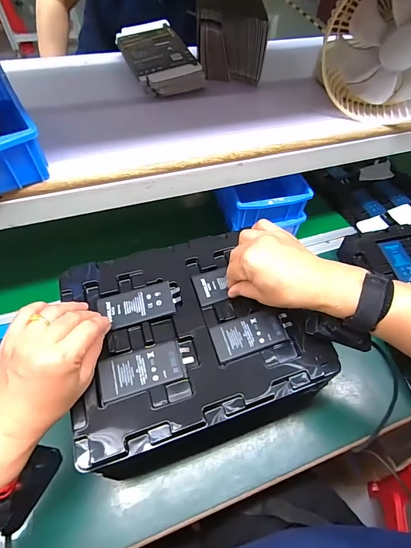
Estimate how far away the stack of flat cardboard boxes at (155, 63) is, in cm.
51.8
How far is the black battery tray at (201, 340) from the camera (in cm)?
38.8
